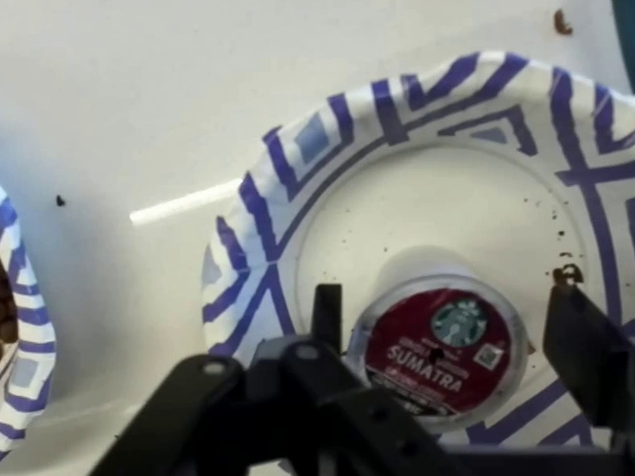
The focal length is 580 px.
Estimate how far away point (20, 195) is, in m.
0.203
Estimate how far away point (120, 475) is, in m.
0.088
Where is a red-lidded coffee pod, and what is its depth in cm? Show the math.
Location: (439, 349)
Edges: (376, 291), (510, 395)
Span in the image = √((510 - 376)² + (395 - 291)²) = 170 px
Real span ≈ 4.8 cm
Depth = focal length × real span / span in the image = 580 × 4.8 / 170 = 16.4 cm
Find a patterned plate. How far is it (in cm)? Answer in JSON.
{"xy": [503, 104], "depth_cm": 15.1}
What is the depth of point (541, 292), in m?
0.200
